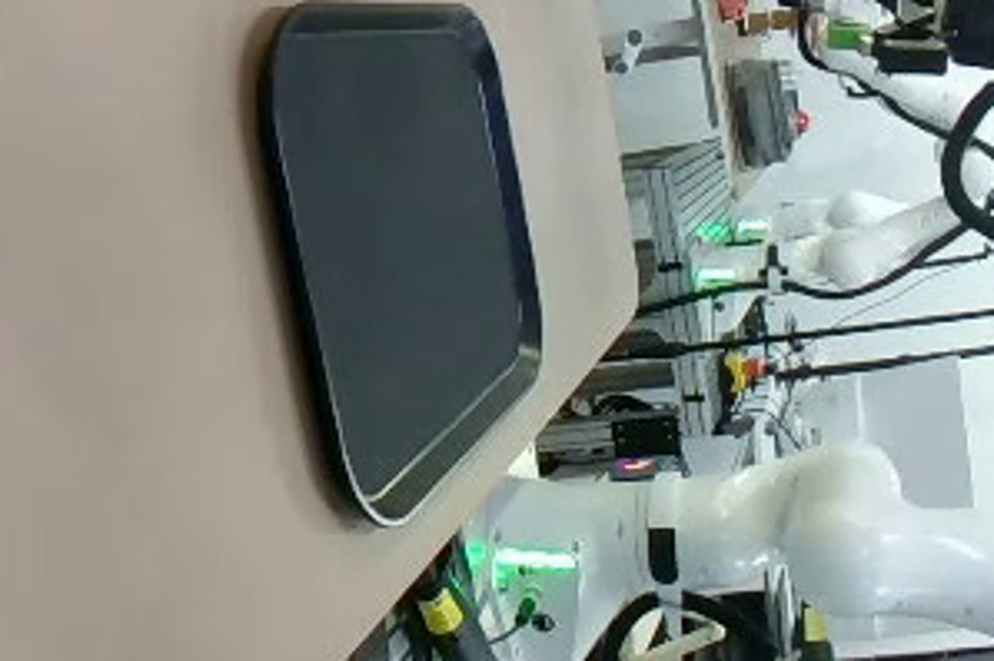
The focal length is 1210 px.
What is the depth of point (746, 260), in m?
2.808
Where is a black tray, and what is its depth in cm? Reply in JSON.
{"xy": [383, 94], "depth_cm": 70.7}
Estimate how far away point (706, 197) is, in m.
2.710
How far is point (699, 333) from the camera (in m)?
2.622
